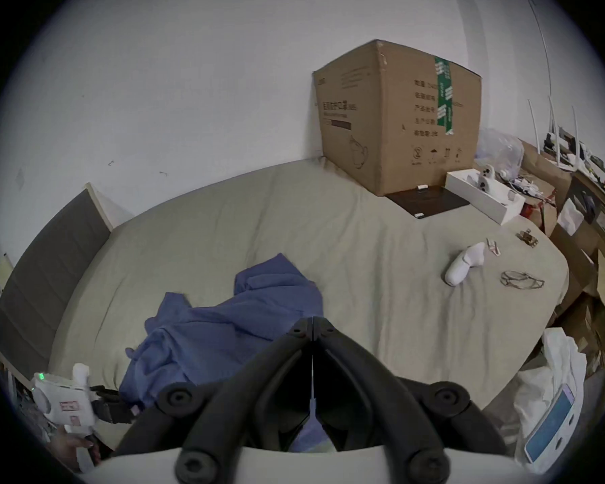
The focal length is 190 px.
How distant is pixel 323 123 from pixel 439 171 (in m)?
0.621

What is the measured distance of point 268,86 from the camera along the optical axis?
0.753 metres

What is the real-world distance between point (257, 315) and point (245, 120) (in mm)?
947

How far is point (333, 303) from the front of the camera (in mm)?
317

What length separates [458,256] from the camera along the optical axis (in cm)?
31.8

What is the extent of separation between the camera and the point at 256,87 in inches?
29.27

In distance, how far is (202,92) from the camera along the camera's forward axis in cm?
68.4

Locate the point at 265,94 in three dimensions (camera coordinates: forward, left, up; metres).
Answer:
(0.777, 0.198, 0.746)

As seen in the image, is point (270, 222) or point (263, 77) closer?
point (270, 222)

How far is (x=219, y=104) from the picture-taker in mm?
748

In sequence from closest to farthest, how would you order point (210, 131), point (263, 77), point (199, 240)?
1. point (199, 240)
2. point (263, 77)
3. point (210, 131)

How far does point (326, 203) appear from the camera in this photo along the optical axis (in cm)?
58.7

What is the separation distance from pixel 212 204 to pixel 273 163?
1.492 ft

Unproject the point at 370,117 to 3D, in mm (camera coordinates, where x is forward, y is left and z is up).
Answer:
(481, -203, 379)

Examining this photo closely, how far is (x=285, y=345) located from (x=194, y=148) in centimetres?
110.2

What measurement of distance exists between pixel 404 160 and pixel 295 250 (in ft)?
1.469

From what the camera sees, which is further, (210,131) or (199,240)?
(210,131)

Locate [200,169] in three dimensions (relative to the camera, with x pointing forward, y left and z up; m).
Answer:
(0.922, 0.570, 0.399)

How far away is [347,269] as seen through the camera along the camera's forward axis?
371 mm

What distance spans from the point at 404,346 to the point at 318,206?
0.448 metres

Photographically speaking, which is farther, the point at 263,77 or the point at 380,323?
the point at 263,77

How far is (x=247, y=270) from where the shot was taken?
1.324 feet

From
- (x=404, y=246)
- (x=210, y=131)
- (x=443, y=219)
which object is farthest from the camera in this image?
(x=210, y=131)
